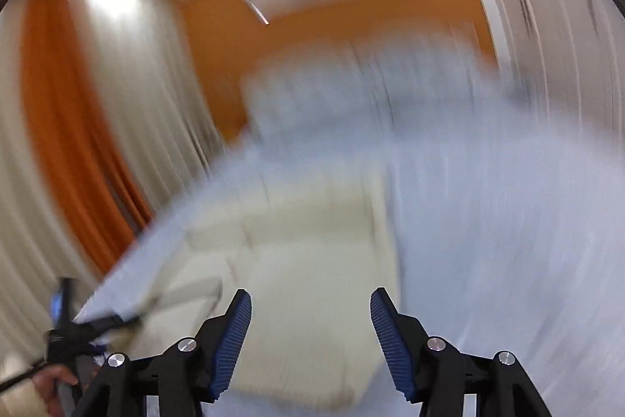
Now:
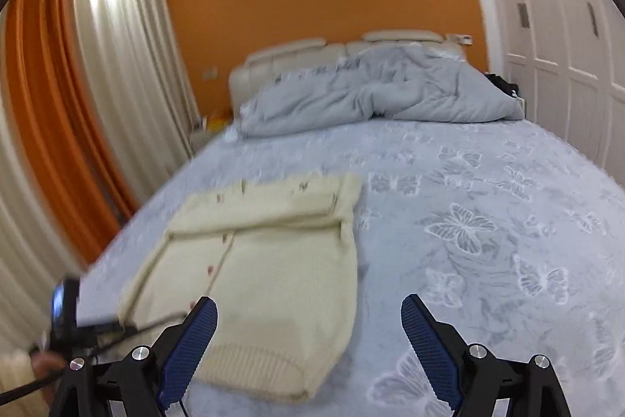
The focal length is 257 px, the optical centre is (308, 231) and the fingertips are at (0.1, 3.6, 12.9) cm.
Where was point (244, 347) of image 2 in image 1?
[273, 353]
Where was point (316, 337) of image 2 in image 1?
[353, 343]
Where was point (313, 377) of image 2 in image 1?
[354, 386]
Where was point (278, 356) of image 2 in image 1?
[313, 363]
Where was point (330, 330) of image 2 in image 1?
[367, 336]
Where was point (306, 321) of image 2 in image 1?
[341, 326]
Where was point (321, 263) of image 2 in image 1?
[355, 263]
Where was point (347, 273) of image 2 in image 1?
[384, 274]
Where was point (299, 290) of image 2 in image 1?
[332, 291]
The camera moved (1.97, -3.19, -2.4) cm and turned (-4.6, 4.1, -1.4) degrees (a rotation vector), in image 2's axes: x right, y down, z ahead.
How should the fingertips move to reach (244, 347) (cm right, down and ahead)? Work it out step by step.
Same point in image 1: (273, 353)
Lens distortion: too large to triangulate
Estimated depth: about 29.3 cm
Right of the camera: about -8.1 cm
Down from the camera: about 14.6 cm
Offset = (right, down, depth) - fingertips = (-8.1, 14.6, 29.3) - (0.1, 3.6, 12.9) = (-8.2, 11.0, 16.4) cm
If I closed now, would that point be between the fingertips? no
